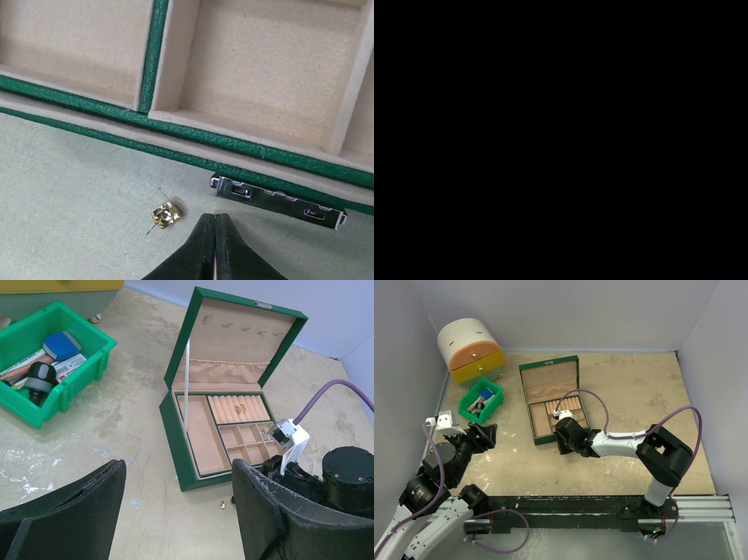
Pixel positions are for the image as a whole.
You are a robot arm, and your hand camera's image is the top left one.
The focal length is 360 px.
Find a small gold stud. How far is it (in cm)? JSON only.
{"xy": [166, 216], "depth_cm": 16.0}
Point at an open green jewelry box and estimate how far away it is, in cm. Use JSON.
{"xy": [250, 150], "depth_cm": 8.7}
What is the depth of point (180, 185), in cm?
15.7
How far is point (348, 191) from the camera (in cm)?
8.2
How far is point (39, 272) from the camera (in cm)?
18.5
